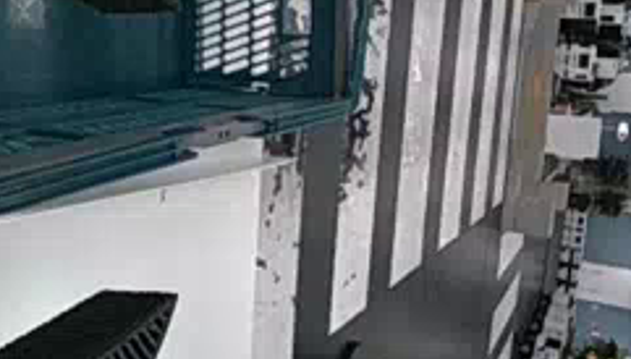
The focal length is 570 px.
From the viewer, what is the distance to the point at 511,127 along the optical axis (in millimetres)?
6144

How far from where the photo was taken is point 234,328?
0.608 metres

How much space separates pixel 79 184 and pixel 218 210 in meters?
0.339

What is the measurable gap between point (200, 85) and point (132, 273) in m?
0.161

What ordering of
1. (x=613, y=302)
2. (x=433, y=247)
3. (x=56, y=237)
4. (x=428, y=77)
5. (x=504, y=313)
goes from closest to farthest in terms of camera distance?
(x=56, y=237)
(x=428, y=77)
(x=433, y=247)
(x=504, y=313)
(x=613, y=302)

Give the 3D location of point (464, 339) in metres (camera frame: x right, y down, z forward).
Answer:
(1.422, 1.518, 5.343)

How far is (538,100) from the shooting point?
6925 millimetres

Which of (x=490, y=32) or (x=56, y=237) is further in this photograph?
(x=490, y=32)

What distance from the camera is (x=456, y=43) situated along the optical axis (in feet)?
12.352

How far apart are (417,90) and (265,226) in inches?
61.75

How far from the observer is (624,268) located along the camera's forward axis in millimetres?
13823

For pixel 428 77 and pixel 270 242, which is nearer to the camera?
pixel 270 242

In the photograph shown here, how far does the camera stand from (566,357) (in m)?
10.339

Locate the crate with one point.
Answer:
(137,121)

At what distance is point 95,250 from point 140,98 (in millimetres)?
116

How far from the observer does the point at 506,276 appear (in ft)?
23.561

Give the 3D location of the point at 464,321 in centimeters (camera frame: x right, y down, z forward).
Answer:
(139.2, 131.5, 522.4)

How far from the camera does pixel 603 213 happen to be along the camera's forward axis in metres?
13.751
